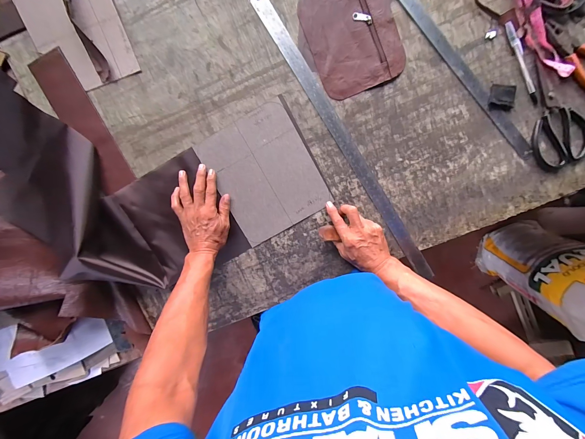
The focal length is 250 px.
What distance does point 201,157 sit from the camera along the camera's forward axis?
1.628 ft

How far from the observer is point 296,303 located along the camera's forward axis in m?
0.355

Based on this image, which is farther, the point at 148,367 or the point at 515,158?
the point at 515,158

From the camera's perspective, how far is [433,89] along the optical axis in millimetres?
481

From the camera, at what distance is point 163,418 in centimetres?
25.8

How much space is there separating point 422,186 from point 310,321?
1.183 ft

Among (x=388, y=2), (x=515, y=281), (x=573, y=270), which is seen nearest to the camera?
(x=388, y=2)

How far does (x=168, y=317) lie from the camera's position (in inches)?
14.13

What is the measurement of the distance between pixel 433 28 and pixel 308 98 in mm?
258

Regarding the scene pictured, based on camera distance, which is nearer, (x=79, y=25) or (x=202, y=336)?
(x=202, y=336)

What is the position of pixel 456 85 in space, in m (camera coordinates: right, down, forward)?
(0.308, -0.253, 0.480)

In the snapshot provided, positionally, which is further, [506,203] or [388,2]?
[506,203]

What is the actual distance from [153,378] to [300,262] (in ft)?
1.014

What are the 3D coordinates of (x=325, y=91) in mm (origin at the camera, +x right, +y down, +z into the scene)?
(62, -240, 480)

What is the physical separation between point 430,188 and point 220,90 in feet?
1.477

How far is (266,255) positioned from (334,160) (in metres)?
0.237

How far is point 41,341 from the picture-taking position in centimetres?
53.3

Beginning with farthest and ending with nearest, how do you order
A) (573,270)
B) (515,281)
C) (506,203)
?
1. (515,281)
2. (573,270)
3. (506,203)

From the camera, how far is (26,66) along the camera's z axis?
1.577ft

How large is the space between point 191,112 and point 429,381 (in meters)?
0.534

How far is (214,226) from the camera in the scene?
470mm

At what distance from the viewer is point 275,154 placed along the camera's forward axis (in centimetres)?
49.5

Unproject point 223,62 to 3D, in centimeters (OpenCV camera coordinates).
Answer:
(-12.8, -29.3, 47.5)
